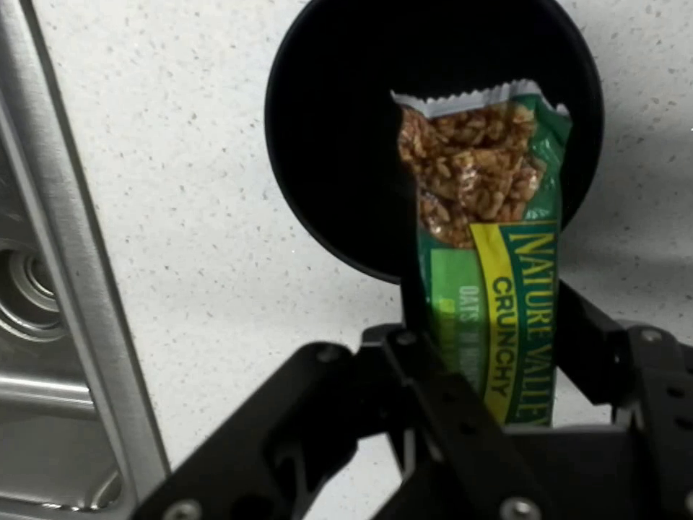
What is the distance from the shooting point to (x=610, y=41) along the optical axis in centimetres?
22.2

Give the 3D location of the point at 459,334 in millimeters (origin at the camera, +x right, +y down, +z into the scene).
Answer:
(31, 21, 145)

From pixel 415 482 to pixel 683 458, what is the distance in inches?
1.62

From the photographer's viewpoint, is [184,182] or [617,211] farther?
[184,182]

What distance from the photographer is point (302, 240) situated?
29.7cm

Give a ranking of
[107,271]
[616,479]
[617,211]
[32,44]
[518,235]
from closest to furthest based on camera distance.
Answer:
[616,479]
[518,235]
[617,211]
[32,44]
[107,271]

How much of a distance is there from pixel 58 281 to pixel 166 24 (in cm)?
17.0

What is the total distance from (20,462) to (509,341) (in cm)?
47.3

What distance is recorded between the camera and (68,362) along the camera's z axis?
0.396 metres

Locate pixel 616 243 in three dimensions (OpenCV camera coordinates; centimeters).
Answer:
(13.5, -0.9, 25.6)

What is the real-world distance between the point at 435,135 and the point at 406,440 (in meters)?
0.080

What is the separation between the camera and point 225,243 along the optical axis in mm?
311

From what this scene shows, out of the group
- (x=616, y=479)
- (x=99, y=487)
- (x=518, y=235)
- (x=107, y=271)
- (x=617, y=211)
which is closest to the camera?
(x=616, y=479)

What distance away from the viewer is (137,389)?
0.368 meters

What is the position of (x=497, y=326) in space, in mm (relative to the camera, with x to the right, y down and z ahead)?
(42, 18, 143)

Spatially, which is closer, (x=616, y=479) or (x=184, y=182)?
(x=616, y=479)

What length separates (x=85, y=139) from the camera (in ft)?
1.002

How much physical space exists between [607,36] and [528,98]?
0.386 feet

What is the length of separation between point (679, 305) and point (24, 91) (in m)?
0.358

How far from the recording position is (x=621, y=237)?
0.254 meters

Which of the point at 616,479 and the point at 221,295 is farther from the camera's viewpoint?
the point at 221,295

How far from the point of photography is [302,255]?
0.991 feet

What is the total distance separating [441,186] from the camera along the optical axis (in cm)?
14.5
